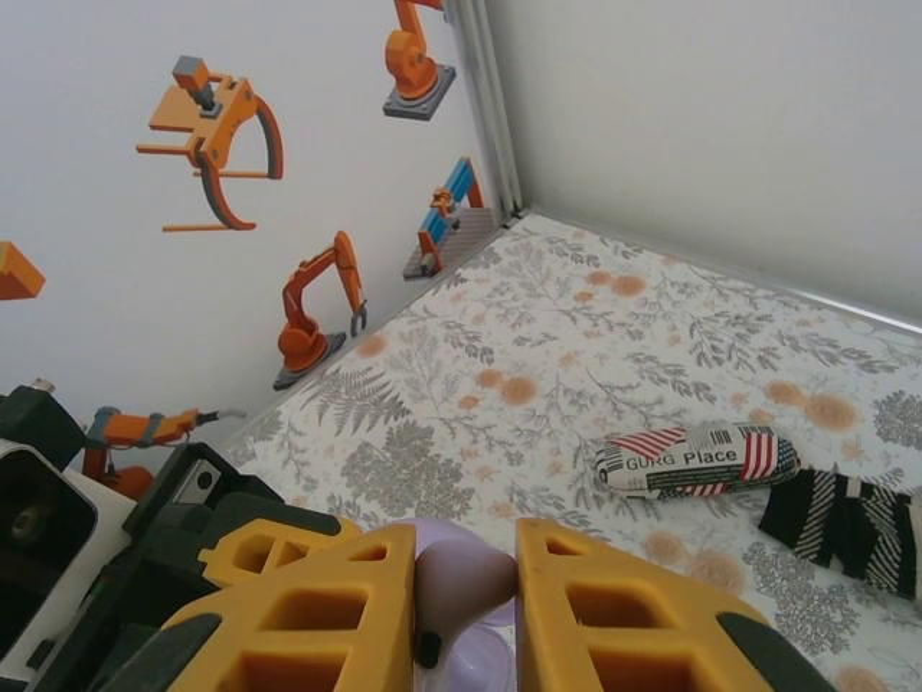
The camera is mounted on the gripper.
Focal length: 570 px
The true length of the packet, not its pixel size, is 0.164 m.
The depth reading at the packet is 0.474 m.
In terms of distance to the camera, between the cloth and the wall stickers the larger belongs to the wall stickers.
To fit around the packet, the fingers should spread 0.061 m.
